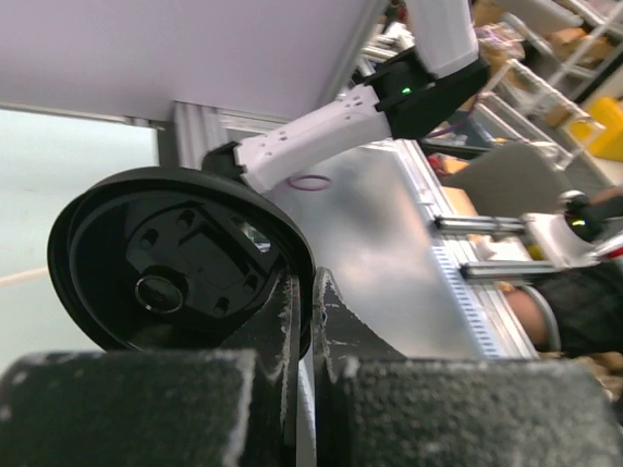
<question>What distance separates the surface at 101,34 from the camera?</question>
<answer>67.7cm</answer>
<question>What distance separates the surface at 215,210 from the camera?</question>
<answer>14.6cm</answer>
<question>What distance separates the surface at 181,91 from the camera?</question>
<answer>80.1cm</answer>
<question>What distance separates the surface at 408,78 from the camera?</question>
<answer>49.6cm</answer>
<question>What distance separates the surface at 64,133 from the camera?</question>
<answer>67.6cm</answer>
